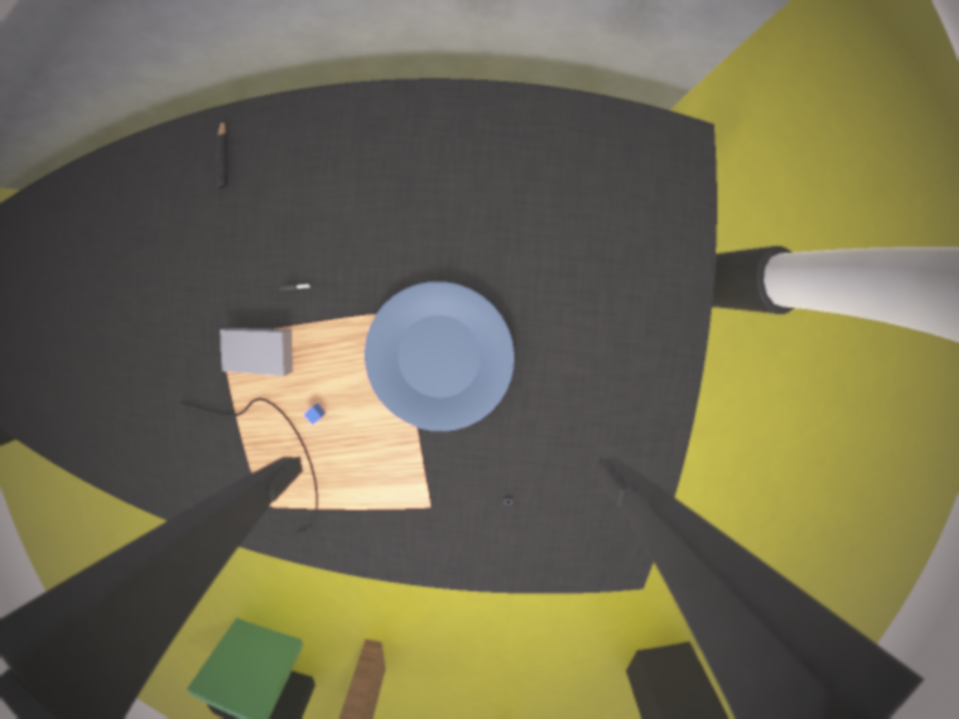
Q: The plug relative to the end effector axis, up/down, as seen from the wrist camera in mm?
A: up by 76
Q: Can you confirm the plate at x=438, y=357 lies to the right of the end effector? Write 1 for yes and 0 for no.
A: 0
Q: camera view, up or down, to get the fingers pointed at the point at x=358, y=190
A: up
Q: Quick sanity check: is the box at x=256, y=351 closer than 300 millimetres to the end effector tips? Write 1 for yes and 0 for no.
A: 0
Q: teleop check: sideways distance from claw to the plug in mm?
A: left by 201
